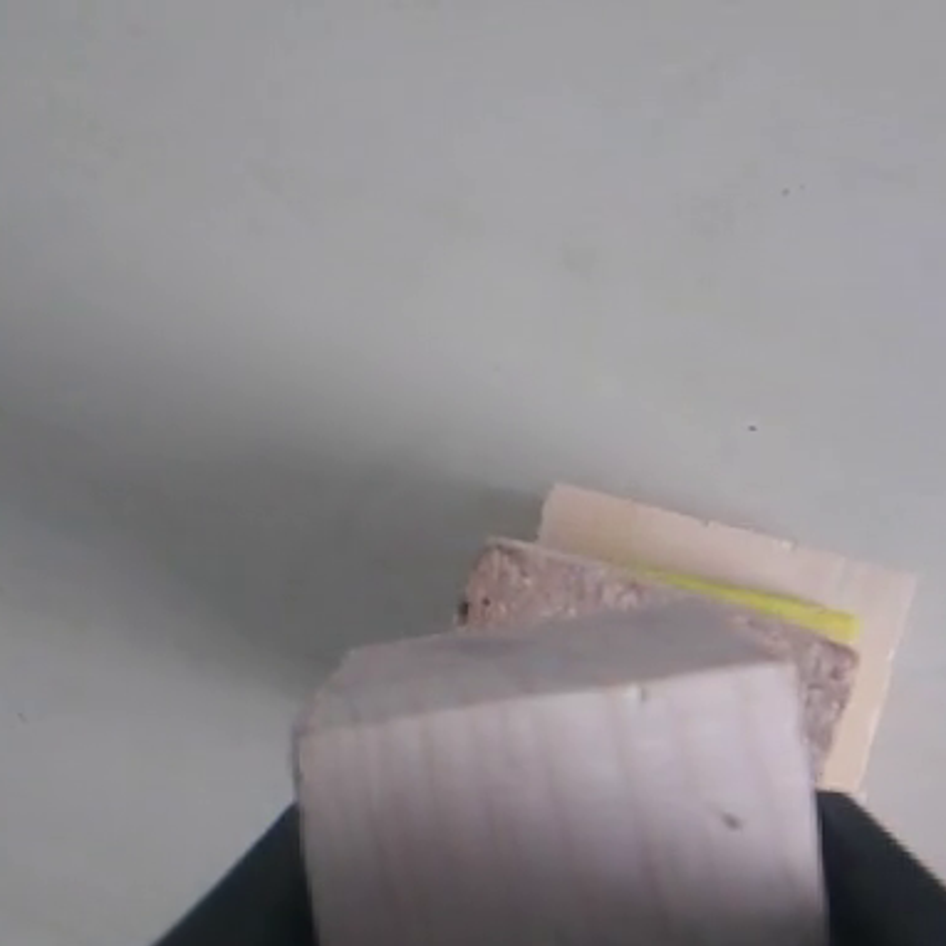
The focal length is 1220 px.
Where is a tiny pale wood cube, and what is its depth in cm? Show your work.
Position in the image: (565, 855)
Edges: (320, 938), (821, 877)
Span in pixels = √((821 - 320)² + (938 - 877)²) = 505 px
Physical span ≈ 3.9 cm
Depth = focal length × physical span / span in pixels = 1220 × 3.9 / 505 = 9.4 cm
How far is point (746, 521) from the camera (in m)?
0.34
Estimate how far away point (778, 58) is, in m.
0.35
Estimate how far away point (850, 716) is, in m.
0.26
